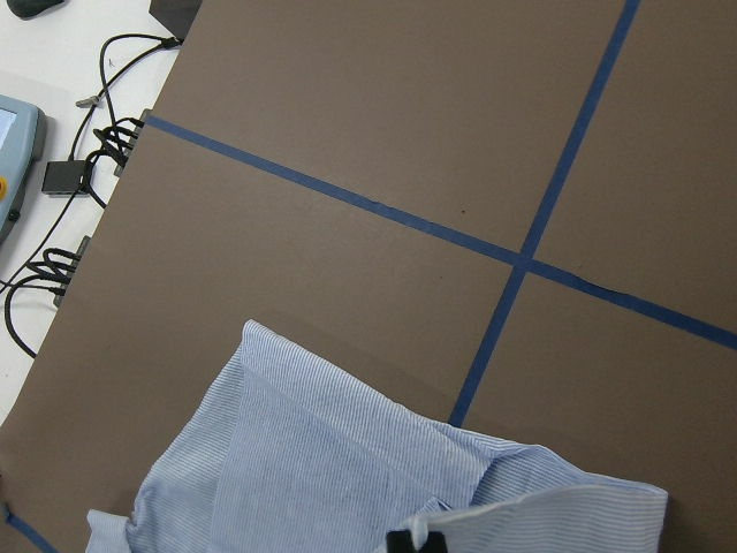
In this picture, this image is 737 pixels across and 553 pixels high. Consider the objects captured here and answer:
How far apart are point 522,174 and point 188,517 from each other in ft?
1.26

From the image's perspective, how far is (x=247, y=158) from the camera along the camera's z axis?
0.49 metres

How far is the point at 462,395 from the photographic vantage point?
15.31 inches

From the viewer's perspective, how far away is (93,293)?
0.52 meters

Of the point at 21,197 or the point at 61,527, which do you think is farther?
the point at 21,197

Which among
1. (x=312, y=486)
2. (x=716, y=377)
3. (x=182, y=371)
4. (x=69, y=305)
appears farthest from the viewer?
(x=69, y=305)

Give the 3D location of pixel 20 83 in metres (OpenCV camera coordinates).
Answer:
(-0.513, -0.281, 0.777)

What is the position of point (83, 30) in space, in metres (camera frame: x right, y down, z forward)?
(-0.408, -0.348, 0.755)

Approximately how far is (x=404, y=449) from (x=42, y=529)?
1.183 feet

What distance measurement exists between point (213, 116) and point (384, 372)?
29.9 cm

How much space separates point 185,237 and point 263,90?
0.16m

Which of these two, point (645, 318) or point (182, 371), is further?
point (182, 371)

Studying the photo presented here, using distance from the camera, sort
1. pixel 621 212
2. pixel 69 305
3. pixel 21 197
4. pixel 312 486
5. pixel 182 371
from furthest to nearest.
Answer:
pixel 21 197
pixel 69 305
pixel 182 371
pixel 312 486
pixel 621 212

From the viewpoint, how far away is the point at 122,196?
20.97 inches

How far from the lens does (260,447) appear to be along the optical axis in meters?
0.43

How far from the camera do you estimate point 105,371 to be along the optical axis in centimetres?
49.8

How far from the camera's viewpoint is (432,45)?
45.3cm

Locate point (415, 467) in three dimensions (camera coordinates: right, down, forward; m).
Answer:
(0.032, 0.135, 0.373)

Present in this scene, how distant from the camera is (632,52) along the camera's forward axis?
0.40m

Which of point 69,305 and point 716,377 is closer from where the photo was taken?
point 716,377

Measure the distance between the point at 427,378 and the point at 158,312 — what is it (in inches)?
10.21

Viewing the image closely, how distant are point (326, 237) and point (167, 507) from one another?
26.3cm

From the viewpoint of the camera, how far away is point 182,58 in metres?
0.54
